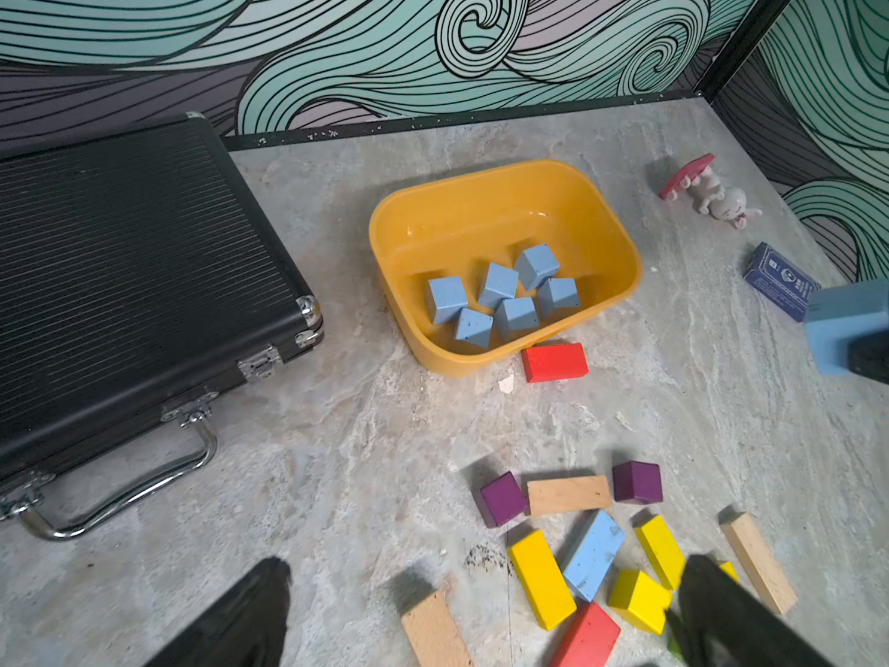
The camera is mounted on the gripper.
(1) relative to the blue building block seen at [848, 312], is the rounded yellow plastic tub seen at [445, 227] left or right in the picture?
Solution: Left.
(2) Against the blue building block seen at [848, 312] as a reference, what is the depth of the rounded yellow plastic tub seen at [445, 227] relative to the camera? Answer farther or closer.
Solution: Farther.
